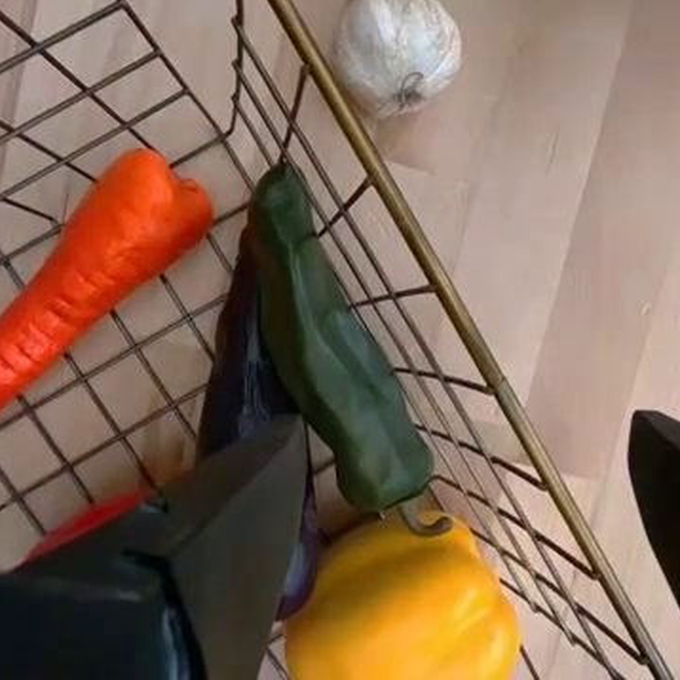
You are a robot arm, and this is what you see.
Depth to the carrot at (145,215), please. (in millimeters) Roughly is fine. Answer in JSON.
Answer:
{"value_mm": 217}
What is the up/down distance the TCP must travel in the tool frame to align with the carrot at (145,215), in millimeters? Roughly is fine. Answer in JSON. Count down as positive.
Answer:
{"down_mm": -20}
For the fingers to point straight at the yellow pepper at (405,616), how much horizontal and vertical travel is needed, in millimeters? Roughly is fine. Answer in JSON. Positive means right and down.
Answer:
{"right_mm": -12, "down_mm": 105}
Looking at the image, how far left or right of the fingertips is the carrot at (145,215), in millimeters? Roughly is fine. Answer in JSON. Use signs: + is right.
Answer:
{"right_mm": -104}
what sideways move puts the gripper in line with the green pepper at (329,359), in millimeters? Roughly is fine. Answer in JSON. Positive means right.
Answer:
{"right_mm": -37}
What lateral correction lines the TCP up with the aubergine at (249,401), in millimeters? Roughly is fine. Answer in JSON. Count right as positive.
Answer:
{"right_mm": -65}
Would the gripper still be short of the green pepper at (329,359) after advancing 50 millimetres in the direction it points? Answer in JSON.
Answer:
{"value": true}
